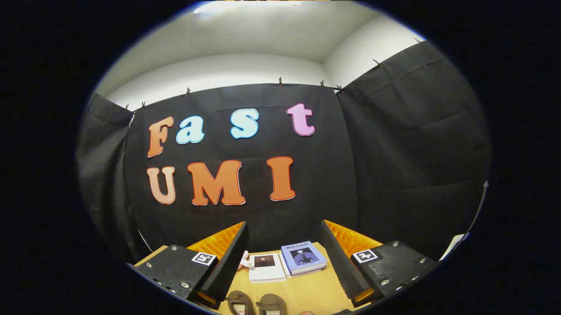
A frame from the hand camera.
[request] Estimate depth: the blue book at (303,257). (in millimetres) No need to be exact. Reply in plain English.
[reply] In this image, the depth of the blue book at (303,257) is roughly 504 mm.
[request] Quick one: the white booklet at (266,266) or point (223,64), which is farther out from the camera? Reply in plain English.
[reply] Out of point (223,64) and the white booklet at (266,266), the one further from the camera is point (223,64).
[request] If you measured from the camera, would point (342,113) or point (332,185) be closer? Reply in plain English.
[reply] Measured from the camera, the closer of point (342,113) and point (332,185) is point (332,185).
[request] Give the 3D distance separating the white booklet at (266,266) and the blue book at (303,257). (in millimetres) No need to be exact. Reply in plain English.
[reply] The vector from the white booklet at (266,266) to the blue book at (303,257) has a length of 197 mm.
